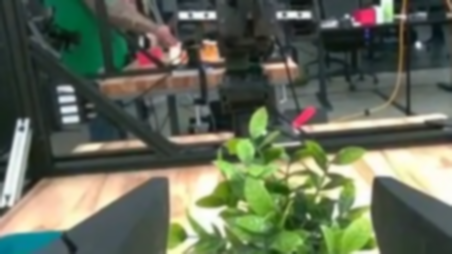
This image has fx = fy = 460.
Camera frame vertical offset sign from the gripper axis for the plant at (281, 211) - down
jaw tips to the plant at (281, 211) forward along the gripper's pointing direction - 7 in
